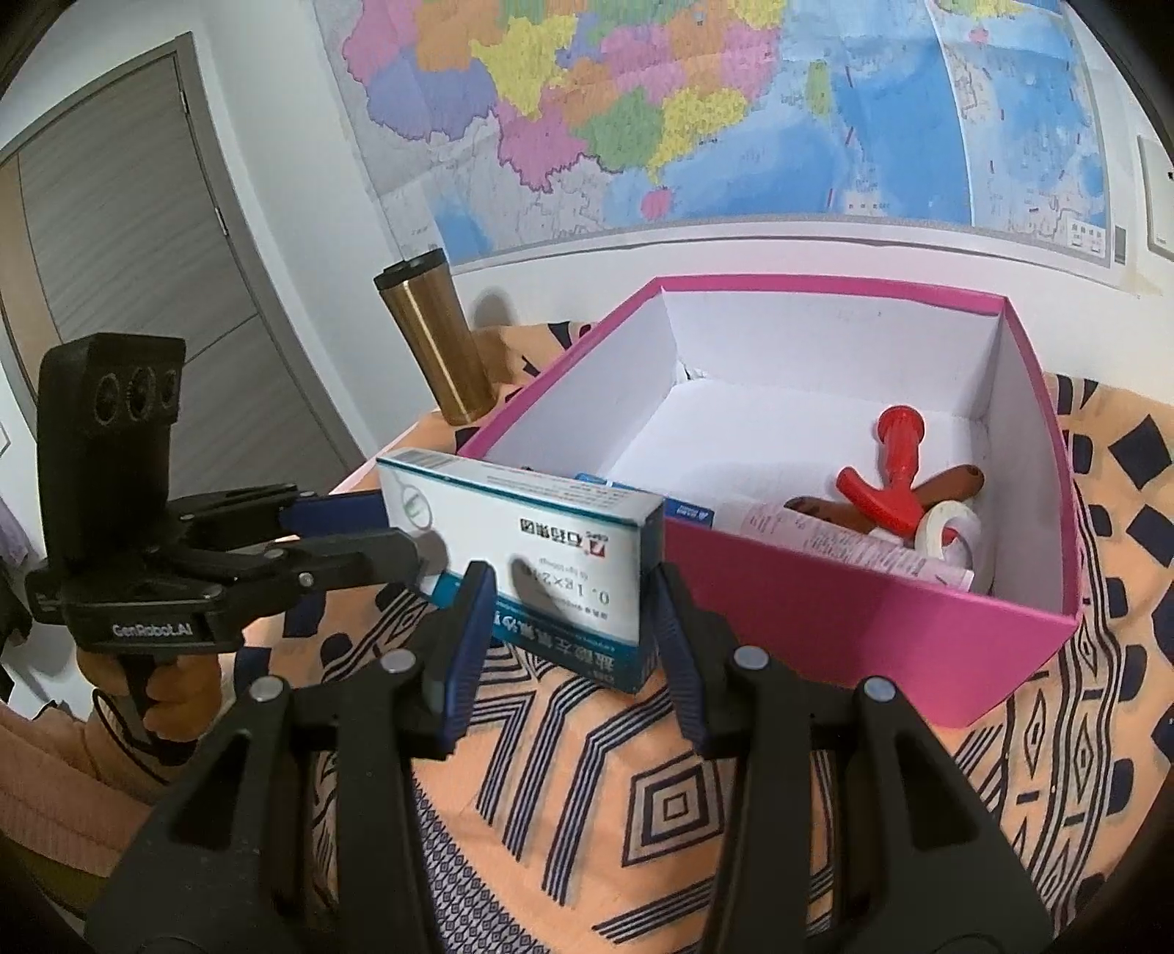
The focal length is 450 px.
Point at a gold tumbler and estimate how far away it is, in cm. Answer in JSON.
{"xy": [417, 289], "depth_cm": 42.0}
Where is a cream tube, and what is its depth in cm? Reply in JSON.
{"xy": [772, 525], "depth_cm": 21.3}
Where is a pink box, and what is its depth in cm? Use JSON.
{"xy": [715, 392], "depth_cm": 38.1}
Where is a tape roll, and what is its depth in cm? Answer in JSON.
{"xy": [952, 514], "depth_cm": 17.6}
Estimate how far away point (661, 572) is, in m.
0.111
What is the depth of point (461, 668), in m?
0.078
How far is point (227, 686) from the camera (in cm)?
27.5
